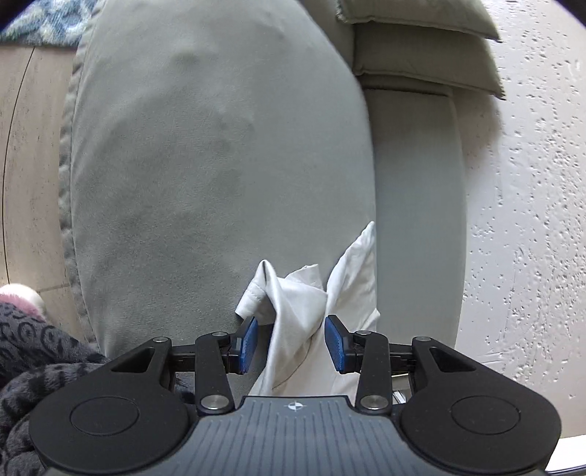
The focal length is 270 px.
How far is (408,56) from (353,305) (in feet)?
1.995

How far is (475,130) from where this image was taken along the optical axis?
632 mm

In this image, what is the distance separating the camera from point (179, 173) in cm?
13.8

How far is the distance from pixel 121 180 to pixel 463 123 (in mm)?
886

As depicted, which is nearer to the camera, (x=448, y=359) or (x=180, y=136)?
(x=448, y=359)

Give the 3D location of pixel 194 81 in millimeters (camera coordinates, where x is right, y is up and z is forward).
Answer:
(-63, 107, 134)

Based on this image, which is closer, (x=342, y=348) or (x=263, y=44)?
(x=342, y=348)

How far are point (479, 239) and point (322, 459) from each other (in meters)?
0.851

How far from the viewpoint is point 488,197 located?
2.142 ft

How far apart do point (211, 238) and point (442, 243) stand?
64.7cm

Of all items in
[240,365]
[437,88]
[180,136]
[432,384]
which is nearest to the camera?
[432,384]

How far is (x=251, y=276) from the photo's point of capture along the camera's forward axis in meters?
0.186

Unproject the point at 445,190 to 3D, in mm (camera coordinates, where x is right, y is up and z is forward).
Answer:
(391, 167, 618)

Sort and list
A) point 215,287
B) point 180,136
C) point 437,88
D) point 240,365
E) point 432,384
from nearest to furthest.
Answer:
point 432,384
point 240,365
point 180,136
point 215,287
point 437,88

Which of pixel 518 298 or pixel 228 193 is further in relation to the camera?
pixel 518 298

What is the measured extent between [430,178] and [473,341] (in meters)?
0.545

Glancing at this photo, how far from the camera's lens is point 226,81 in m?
0.154

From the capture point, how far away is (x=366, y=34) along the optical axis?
1.591 feet

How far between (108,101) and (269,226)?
0.150 meters

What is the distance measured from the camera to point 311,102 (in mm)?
284

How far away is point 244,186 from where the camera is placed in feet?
0.595

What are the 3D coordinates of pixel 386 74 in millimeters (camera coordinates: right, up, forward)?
(236, 470, 564)

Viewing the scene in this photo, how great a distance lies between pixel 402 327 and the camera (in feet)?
2.196
